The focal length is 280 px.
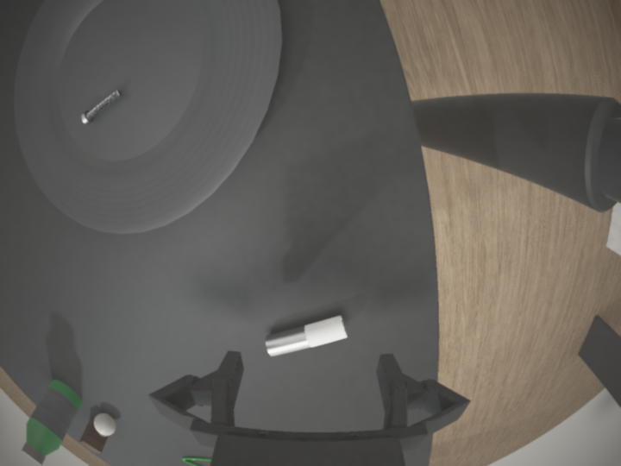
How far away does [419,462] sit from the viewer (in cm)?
30.7

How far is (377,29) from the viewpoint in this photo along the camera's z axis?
0.106m

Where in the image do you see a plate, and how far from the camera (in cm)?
[162, 110], 11.3 cm

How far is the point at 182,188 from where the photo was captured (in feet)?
0.395

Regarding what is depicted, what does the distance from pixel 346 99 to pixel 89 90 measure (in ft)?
0.457

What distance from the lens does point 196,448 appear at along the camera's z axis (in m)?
0.255

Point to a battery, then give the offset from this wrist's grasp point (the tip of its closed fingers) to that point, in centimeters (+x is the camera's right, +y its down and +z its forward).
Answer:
(306, 336), offset (-0.2, -0.9, 2.0)

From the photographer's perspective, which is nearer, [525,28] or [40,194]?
[40,194]

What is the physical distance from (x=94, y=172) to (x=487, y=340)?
158.4cm

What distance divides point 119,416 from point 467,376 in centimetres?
166.3

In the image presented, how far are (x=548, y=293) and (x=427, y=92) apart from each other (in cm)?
123.8

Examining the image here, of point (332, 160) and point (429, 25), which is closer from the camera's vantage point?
point (332, 160)

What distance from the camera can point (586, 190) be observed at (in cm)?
12.4

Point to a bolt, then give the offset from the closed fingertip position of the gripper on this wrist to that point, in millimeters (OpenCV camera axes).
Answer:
(101, 107), offset (-107, -136, -35)

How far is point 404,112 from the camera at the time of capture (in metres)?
0.123

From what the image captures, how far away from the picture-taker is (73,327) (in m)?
0.172

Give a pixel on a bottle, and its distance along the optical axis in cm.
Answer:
(62,412), 18.5 cm

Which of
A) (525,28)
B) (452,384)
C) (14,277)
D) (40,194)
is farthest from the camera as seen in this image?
(452,384)

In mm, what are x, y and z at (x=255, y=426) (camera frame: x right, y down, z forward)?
(-54, 192, 225)

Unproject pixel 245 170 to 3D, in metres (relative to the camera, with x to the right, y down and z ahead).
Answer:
(-0.032, -0.031, 0.131)

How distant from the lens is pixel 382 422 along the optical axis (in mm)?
231

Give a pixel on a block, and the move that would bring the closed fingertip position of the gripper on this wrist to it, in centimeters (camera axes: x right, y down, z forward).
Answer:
(93,438), offset (-29.3, 20.7, 7.9)
